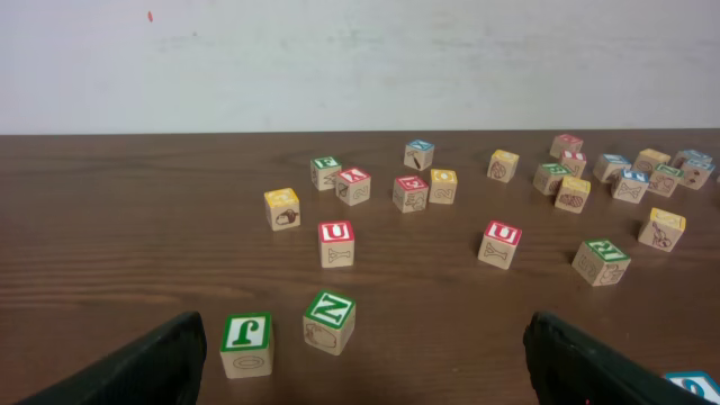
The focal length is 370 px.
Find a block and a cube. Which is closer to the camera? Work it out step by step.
Block: at (329, 320), depth ~ 25.3 cm
Cube: at (601, 263), depth ~ 32.0 cm
Depths: 25.3 < 32.0
Closer to the camera: block
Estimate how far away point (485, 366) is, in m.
0.263
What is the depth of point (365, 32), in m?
0.535
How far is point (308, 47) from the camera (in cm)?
53.6
